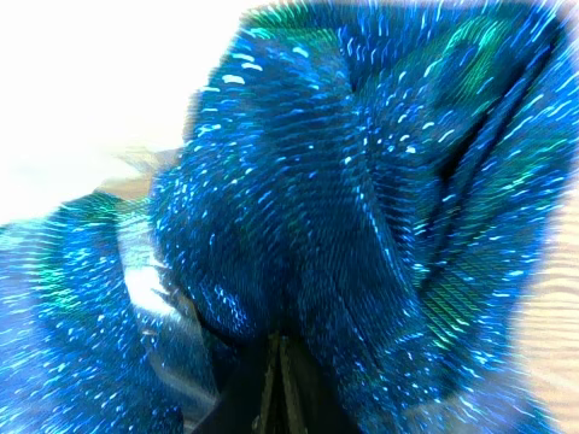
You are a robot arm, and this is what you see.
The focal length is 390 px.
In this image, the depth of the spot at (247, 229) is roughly 15cm.
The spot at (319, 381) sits 7cm from the camera.
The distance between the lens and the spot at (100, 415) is 14cm.
